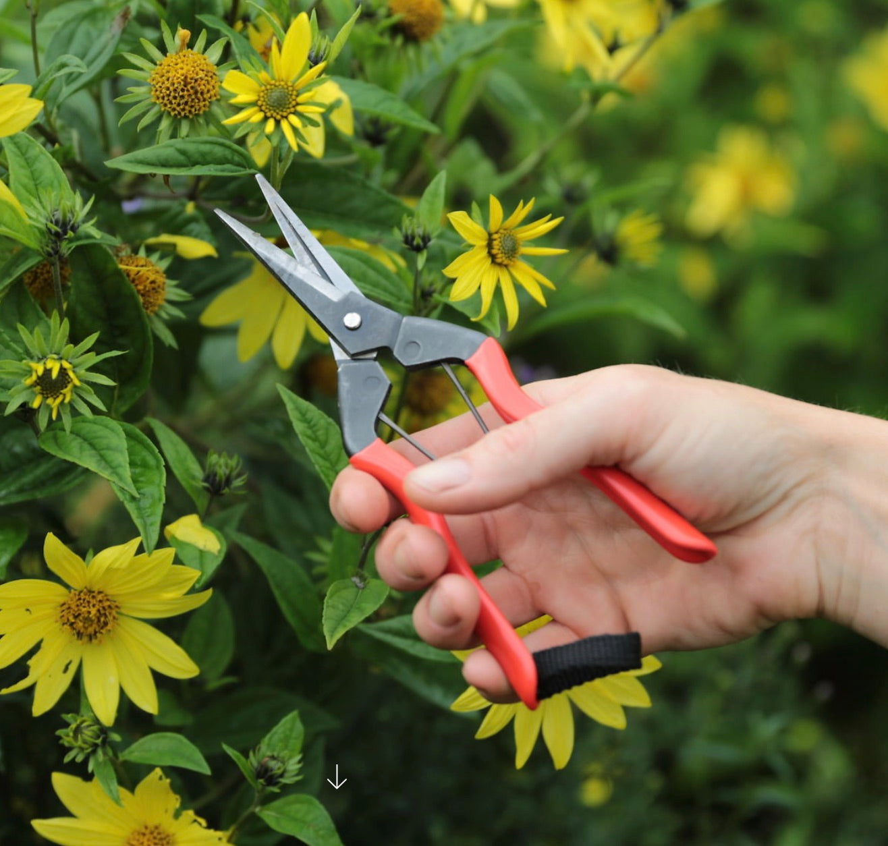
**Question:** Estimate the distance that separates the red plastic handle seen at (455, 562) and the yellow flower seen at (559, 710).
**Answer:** 0.089 metres

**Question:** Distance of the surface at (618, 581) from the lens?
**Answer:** 0.572 metres

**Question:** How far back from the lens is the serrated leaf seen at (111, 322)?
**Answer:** 0.503 metres

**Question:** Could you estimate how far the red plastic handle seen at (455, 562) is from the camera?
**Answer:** 0.499 metres

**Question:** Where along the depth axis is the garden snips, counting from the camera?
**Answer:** 0.502 metres

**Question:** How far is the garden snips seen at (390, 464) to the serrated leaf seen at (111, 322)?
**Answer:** 0.101 metres

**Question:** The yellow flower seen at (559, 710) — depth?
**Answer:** 0.556 metres

